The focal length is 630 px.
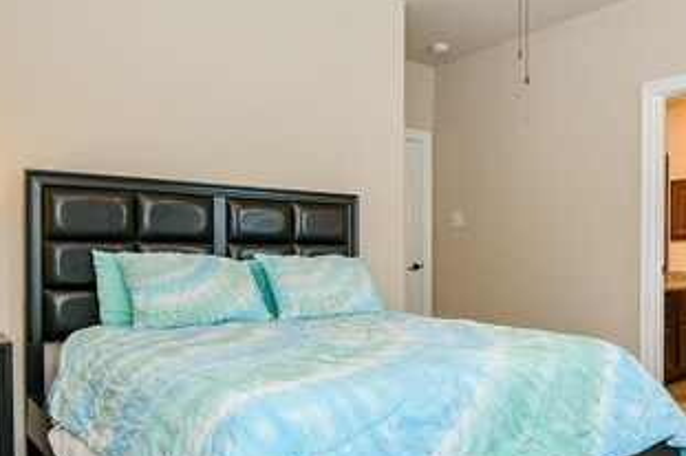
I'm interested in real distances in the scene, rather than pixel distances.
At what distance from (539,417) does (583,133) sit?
2.96m

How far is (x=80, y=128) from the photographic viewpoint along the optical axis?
339 centimetres

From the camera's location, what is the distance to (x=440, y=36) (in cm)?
491

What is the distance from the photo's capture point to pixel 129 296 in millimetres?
3067

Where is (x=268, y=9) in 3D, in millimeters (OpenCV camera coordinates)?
(-391, -1263, 3880)

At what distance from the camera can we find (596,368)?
195 centimetres

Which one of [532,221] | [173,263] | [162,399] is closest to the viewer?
[162,399]

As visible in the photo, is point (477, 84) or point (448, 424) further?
point (477, 84)

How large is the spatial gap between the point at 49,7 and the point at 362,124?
1.74m

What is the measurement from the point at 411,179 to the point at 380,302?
2.28 metres

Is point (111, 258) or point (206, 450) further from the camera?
point (111, 258)

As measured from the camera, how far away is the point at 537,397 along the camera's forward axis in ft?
5.83

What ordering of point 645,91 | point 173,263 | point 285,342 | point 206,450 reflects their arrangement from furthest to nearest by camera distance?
point 645,91 → point 173,263 → point 285,342 → point 206,450

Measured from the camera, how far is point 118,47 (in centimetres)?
349

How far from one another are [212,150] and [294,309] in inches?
43.1

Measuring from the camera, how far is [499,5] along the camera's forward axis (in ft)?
13.8

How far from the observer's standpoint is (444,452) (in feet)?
5.21

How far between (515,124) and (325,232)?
73.2 inches

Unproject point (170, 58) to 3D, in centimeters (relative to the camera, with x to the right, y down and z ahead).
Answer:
(-85, -89, 361)

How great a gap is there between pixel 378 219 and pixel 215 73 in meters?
1.32

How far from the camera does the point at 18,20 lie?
329cm

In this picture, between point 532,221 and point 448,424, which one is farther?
point 532,221

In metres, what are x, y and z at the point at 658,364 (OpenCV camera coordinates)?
(2.04, 0.89, 3.71)
